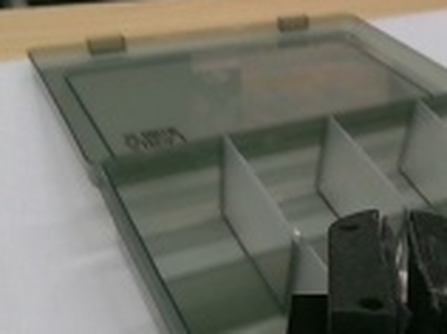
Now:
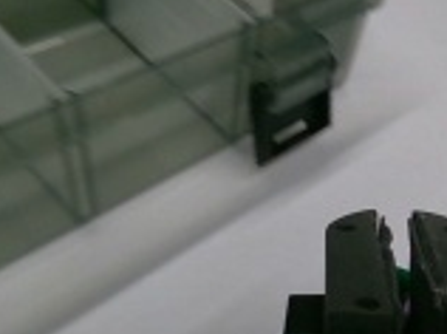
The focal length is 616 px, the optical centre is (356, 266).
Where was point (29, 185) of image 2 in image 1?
out of view
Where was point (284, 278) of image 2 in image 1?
out of view
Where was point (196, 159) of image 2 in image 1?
out of view
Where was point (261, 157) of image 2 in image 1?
out of view
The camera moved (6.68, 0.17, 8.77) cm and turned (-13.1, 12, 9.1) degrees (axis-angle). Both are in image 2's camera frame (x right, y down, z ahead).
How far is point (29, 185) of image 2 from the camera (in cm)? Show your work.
Match in image 1: out of view, so can't triangulate
Depth ≈ 12.8 cm
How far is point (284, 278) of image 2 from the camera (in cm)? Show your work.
Match in image 1: out of view, so can't triangulate
Depth ≈ 15.7 cm
